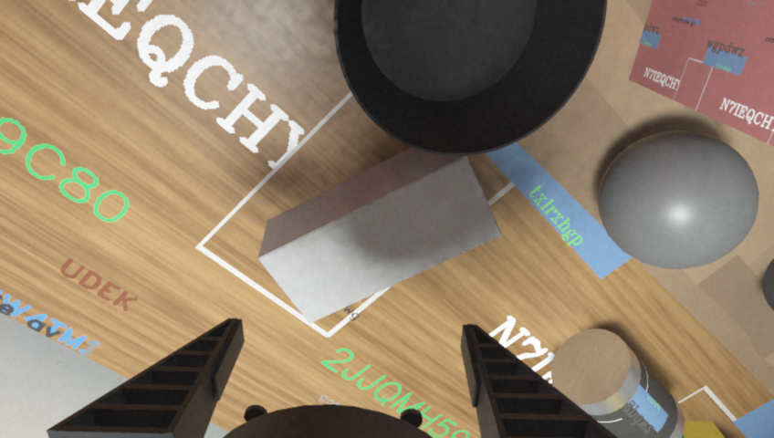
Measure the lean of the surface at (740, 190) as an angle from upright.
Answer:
54°.
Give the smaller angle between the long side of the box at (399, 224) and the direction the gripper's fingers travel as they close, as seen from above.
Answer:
28°.
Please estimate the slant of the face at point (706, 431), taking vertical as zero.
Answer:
0°.
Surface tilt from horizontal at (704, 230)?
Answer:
10°.
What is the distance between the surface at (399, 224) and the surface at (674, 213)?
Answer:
0.133 m.
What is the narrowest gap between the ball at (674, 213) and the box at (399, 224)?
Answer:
0.057 m.
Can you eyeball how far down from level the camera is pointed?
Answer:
60°.
